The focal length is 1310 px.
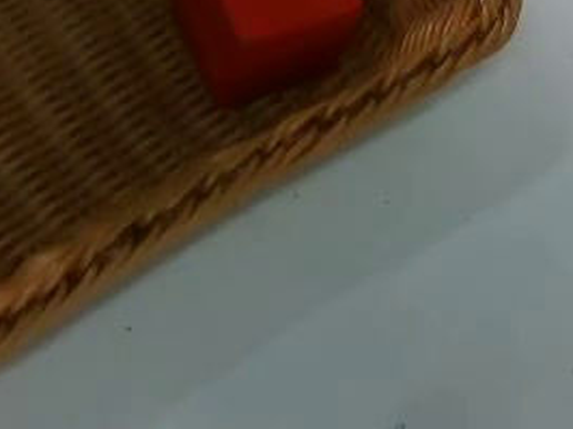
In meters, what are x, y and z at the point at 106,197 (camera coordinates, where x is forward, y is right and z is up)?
(0.477, -0.066, 0.006)

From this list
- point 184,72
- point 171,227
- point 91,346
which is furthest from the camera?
point 184,72

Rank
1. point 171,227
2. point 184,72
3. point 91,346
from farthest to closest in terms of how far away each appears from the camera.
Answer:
1. point 184,72
2. point 91,346
3. point 171,227

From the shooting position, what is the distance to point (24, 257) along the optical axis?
1.519 ft

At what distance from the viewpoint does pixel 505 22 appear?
1.564ft

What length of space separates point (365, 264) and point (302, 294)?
0.03 meters

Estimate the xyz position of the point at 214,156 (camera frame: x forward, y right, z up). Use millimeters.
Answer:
(444, -24, 20)

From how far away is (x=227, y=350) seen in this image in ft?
1.55

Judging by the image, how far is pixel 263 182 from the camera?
44.1cm

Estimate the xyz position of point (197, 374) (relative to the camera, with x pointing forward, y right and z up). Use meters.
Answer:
(0.468, -0.032, -0.057)

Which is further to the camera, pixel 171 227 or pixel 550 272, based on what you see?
pixel 550 272

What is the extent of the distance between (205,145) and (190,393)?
0.09m

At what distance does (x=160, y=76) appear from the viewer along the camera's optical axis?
0.50 meters

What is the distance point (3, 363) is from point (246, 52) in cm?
13.9

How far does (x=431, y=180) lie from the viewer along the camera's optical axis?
1.693 feet

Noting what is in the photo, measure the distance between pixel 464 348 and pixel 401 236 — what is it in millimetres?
48

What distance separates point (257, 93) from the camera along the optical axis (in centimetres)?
49.4

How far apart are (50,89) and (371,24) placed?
0.13m

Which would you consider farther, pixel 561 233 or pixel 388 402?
pixel 561 233

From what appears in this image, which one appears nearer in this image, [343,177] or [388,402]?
[388,402]

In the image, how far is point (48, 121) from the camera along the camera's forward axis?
486 mm

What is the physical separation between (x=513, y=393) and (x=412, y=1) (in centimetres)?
15.4

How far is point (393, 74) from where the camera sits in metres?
0.46
